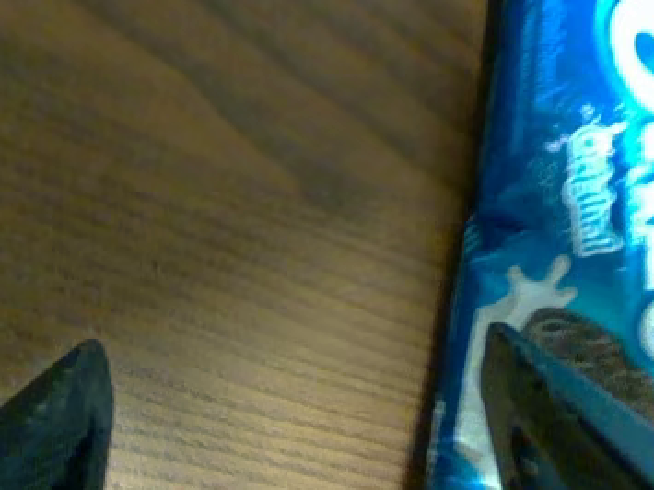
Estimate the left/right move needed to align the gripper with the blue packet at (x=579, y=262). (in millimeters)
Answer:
69 millimetres right.
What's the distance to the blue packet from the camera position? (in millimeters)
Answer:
139 millimetres.
